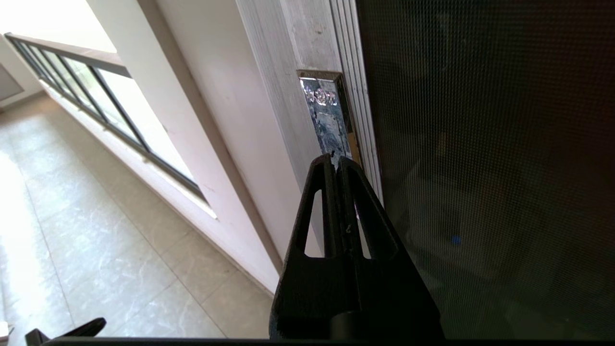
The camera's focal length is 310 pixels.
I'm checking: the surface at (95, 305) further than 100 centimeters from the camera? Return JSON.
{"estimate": true}
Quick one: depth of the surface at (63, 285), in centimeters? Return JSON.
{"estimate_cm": 214.2}
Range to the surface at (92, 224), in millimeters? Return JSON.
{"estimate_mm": 2536}
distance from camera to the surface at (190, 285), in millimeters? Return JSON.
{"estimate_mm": 1863}
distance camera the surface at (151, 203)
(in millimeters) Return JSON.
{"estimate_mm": 2541}
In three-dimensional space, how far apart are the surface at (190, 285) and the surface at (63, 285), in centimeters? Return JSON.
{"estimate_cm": 104.4}
